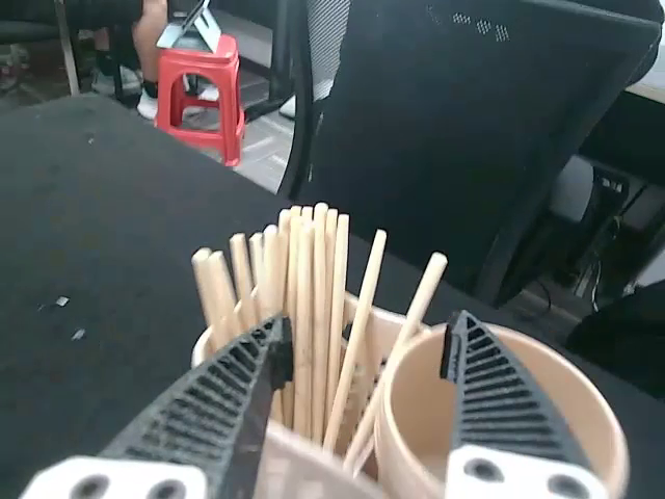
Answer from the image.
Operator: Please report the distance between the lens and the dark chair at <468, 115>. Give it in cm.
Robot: About 57.9 centimetres
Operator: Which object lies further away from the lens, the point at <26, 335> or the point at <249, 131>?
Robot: The point at <249, 131>
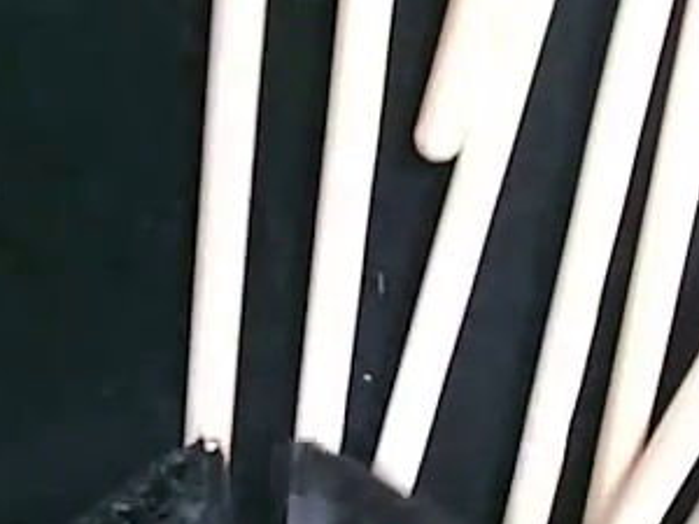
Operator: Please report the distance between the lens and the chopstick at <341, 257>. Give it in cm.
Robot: About 12.6 centimetres
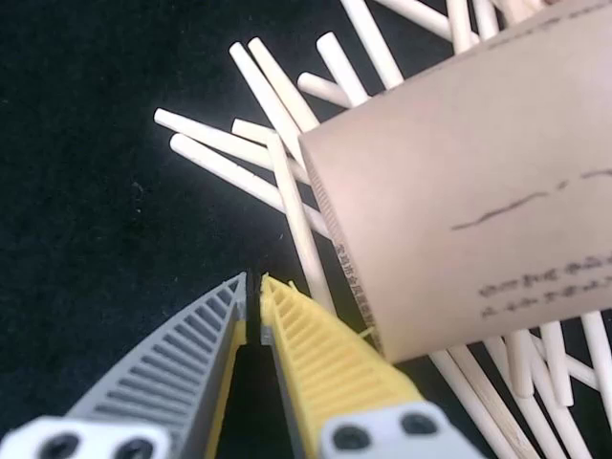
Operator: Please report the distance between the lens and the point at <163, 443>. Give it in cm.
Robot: About 7.0 centimetres
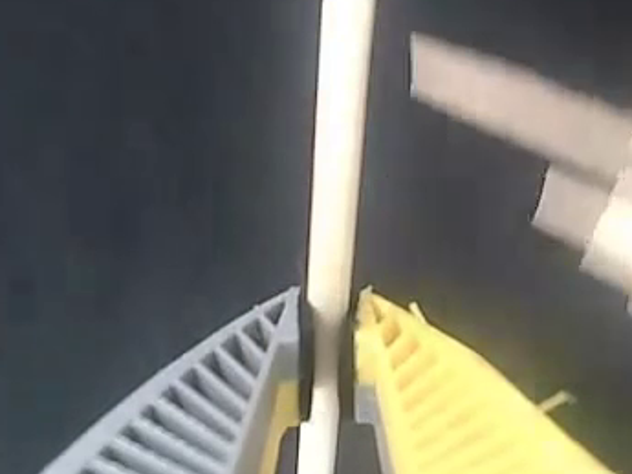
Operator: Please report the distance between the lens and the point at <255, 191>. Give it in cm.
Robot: About 24.3 centimetres
